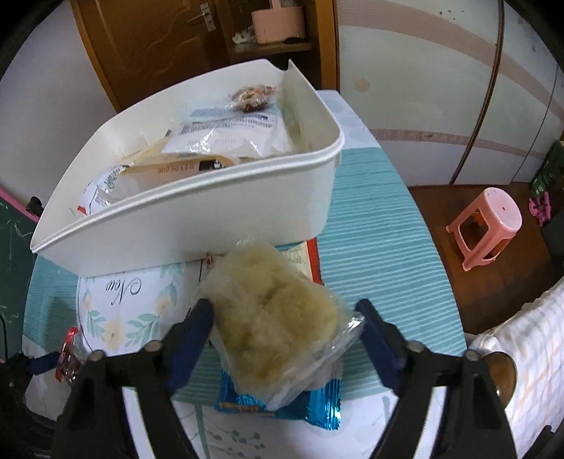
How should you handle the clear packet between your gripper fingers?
Grip it gently so that you don't tear the wrapper or crush what's inside.
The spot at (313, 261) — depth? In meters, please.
0.144 meters.
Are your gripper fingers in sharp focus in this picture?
No, they are blurry.
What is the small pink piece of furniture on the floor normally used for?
It is a stool, normally used for sitting on.
